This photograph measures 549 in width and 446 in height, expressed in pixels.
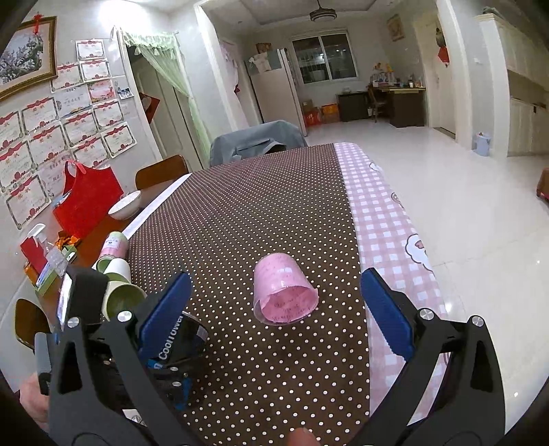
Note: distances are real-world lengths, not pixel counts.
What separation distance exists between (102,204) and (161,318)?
114.1 centimetres

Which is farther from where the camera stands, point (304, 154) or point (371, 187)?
point (304, 154)

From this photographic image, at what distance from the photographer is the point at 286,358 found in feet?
0.607

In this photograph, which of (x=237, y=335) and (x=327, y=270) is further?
(x=327, y=270)

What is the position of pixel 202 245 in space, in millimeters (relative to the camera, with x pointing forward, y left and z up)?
(398, 144, -67)

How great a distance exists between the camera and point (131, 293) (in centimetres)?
24.4

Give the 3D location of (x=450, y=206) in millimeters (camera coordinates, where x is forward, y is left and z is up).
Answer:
(1258, -1383, 44)

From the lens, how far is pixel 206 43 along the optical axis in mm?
1770

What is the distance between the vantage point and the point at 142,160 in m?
1.388

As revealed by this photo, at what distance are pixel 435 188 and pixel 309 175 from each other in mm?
1634

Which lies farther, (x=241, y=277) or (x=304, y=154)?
(x=304, y=154)

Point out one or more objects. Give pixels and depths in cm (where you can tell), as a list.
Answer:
- pink-labelled tube (115,245): 38.9 cm
- red bag (88,201)

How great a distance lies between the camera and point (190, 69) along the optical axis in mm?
1931

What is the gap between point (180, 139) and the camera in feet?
7.492

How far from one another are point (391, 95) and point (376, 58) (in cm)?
163.8

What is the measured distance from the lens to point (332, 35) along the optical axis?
3440mm

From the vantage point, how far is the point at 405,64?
2834 millimetres

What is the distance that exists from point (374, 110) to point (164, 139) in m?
3.802
